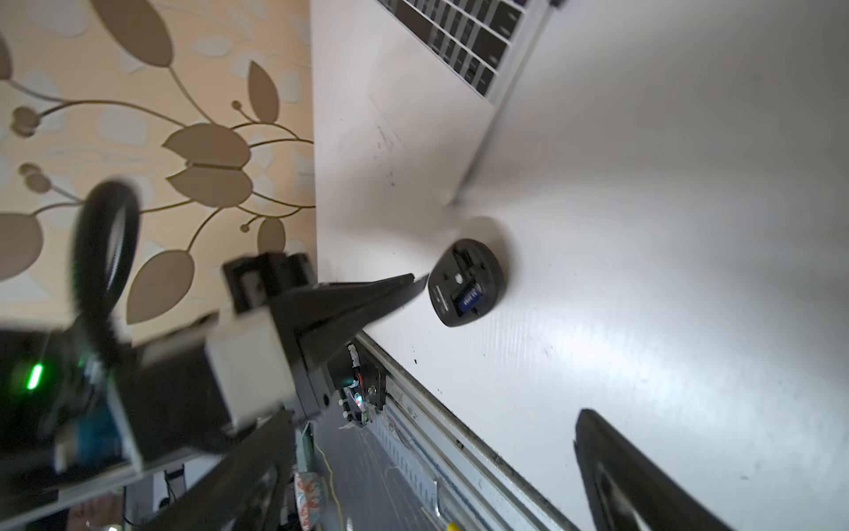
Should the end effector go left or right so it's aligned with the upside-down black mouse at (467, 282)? right
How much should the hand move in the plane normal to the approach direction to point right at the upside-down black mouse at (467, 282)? 2.9 cm right and 2.3 cm down
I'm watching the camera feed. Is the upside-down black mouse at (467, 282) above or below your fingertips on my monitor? above
